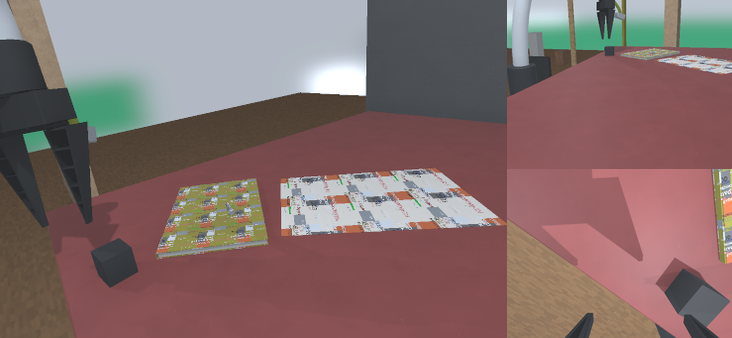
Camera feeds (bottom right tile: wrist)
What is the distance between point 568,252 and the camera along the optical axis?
0.496 ft

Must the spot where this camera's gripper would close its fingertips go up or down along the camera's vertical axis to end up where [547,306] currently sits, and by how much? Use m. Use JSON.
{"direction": "down", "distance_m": 0.302}

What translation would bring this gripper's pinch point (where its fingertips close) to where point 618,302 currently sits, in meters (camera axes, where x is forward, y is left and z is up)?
(0.863, 0.018, -0.288)

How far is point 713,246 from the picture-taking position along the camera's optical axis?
0.522 ft

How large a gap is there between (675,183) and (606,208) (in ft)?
0.233

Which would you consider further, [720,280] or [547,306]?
[547,306]

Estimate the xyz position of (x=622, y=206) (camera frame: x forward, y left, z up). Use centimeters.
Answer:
(14.0, -0.3, 4.6)

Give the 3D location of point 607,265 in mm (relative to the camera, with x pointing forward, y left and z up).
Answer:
(158, 13, -13)

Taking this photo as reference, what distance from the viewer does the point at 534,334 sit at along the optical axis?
3.296 ft

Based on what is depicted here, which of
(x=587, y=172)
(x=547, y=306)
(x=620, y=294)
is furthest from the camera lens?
(x=547, y=306)

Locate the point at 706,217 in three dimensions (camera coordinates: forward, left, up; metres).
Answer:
(0.149, -0.091, 0.037)

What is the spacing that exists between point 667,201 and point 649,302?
117 millimetres

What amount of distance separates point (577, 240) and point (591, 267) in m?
0.033

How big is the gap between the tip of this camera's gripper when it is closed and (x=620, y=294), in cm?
6.6

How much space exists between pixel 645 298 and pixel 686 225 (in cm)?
9.5

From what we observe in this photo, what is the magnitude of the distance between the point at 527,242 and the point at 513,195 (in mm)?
798

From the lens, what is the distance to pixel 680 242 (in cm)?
15.5

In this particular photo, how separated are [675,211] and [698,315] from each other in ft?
0.349

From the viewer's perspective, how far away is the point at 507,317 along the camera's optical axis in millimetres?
949

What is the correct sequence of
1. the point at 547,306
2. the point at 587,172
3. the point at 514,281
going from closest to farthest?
the point at 587,172, the point at 514,281, the point at 547,306

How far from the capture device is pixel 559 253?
0.151 metres

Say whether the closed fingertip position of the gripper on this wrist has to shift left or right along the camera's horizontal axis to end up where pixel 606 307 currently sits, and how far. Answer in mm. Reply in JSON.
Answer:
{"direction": "left", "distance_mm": 99}

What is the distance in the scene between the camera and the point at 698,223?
0.492ft

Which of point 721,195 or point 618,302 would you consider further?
point 618,302

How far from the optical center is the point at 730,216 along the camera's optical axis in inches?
5.54

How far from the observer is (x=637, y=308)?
0.178 meters
